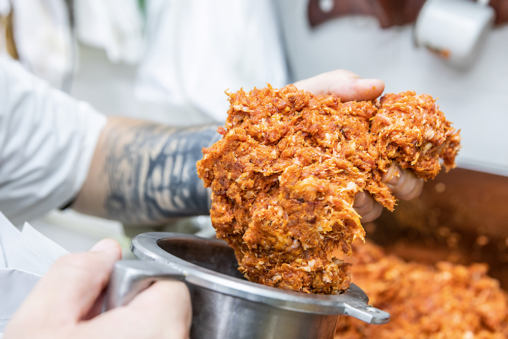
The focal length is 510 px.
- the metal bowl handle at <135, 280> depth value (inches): 12.6
